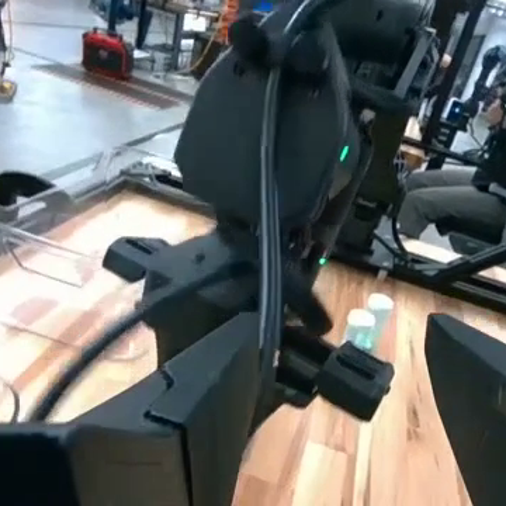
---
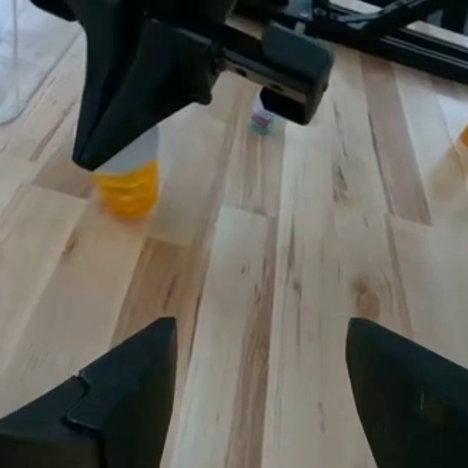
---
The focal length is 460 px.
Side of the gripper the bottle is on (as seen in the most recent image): left
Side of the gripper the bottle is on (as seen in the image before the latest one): right
